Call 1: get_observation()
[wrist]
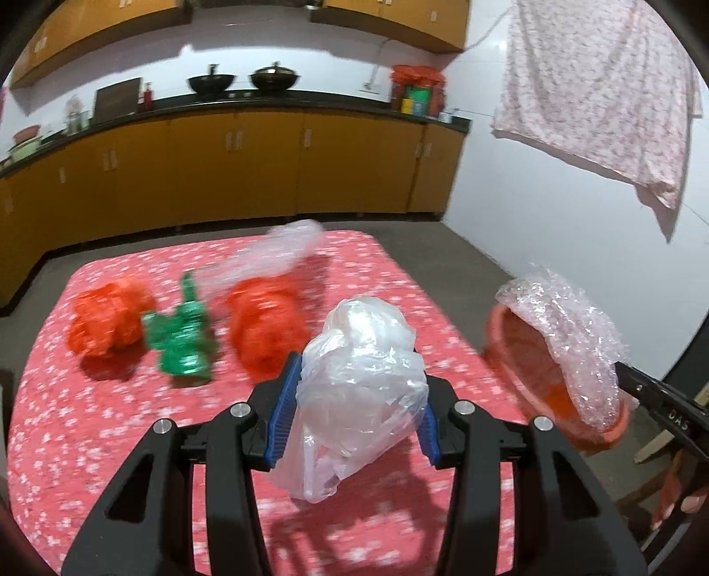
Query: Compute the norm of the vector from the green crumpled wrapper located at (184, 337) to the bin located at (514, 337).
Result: 18.6 inches
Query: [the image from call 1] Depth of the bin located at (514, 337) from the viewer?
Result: 16.0 inches
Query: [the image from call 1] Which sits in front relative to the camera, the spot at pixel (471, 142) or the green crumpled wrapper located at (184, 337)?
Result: the green crumpled wrapper located at (184, 337)
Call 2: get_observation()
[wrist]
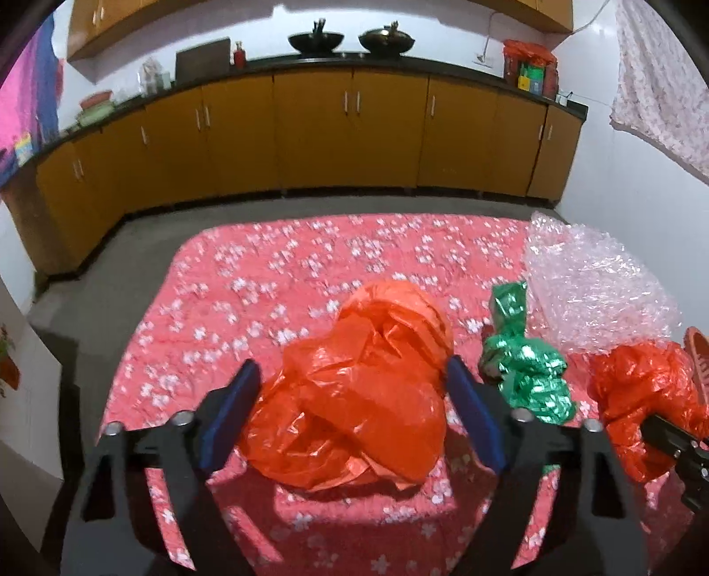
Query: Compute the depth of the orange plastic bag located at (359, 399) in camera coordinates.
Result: 3.1 inches
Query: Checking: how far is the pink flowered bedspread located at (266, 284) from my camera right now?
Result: 8.3 inches
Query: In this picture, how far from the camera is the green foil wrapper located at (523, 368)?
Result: 4.7 inches
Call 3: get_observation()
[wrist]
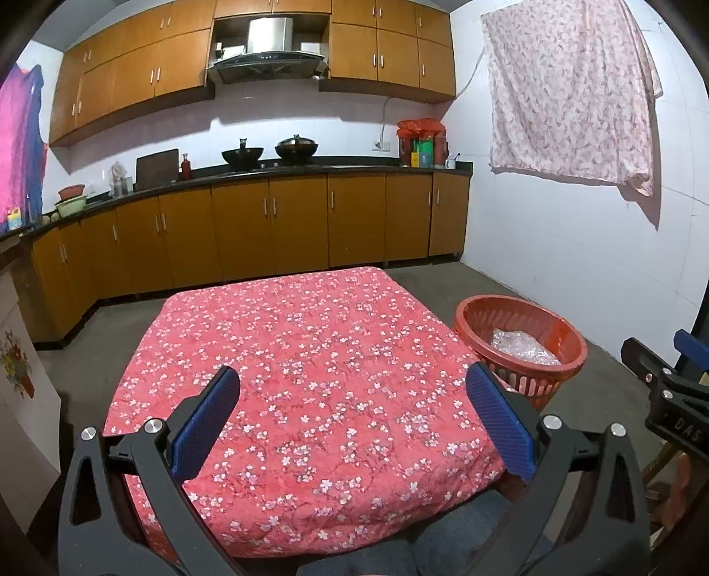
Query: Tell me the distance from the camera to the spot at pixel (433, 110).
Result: 85.2 inches
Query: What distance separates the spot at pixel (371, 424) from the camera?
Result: 10.5 inches
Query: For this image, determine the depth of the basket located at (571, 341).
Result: 16.0 inches
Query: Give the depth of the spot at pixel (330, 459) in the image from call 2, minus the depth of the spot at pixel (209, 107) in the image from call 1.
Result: -37.6 inches
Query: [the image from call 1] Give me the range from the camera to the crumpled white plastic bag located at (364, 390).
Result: 3.5 inches
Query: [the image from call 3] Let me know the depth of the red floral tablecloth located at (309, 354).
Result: 15.1 inches
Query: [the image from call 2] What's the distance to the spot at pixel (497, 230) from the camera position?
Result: 11.2 inches
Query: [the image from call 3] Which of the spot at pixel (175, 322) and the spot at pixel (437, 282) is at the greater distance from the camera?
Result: the spot at pixel (437, 282)
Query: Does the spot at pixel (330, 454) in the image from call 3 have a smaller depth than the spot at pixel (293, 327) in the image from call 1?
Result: no
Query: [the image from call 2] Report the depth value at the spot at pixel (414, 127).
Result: 47.5 inches
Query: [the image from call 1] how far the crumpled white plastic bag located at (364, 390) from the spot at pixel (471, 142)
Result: 80.3 inches
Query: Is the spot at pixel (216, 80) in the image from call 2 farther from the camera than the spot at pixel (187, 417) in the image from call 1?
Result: yes
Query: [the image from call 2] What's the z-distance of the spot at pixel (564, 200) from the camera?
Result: 57.4 inches
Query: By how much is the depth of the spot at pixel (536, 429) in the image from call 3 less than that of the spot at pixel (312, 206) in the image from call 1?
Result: 61.3 inches
